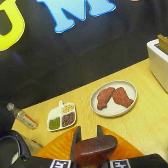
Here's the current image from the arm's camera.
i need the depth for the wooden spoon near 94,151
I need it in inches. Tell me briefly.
Around 2.7 inches.
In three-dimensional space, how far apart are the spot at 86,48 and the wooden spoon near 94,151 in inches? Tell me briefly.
About 24.1 inches apart.
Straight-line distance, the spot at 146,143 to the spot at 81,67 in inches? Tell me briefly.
Just about 21.3 inches.
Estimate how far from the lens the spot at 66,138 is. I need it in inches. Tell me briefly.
4.2 inches or so.
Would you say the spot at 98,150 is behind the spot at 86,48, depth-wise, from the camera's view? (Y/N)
N
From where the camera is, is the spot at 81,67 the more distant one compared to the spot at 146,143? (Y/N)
Y
